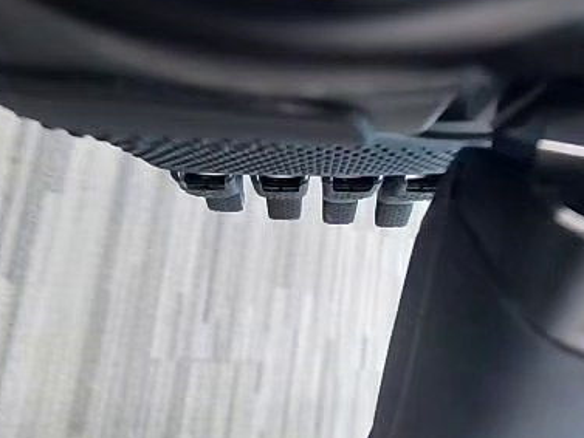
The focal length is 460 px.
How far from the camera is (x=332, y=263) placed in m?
1.245

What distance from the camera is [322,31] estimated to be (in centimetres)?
4.6

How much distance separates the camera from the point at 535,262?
45mm

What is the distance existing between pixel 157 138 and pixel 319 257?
3.734 feet

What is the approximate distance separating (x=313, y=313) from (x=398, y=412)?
1136 millimetres

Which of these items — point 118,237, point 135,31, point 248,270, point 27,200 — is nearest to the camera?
point 135,31

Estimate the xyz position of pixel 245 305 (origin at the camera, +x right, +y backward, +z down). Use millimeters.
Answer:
(-100, -994, 188)

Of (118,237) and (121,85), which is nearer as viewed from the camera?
(121,85)

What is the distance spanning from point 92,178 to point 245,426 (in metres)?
0.603

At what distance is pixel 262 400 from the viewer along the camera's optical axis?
1025mm

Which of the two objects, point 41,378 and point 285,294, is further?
point 285,294

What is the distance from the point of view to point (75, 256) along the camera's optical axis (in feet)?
2.359

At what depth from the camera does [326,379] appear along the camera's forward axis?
120.9cm

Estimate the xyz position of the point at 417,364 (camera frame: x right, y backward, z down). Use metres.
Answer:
(0.016, -0.059, 0.019)

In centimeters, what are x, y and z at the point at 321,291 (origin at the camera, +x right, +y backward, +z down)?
(7.8, -120.3, 19.2)

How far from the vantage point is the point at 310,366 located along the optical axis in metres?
1.159

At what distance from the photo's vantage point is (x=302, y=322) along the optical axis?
1.139 m

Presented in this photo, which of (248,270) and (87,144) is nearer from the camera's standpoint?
(87,144)

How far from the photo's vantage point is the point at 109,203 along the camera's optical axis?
76.5 centimetres

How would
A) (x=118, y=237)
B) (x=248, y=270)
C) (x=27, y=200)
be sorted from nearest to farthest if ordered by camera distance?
(x=27, y=200) → (x=118, y=237) → (x=248, y=270)

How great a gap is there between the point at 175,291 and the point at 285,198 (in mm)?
753

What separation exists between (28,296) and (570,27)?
2.458ft

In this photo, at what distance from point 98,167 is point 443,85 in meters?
0.778
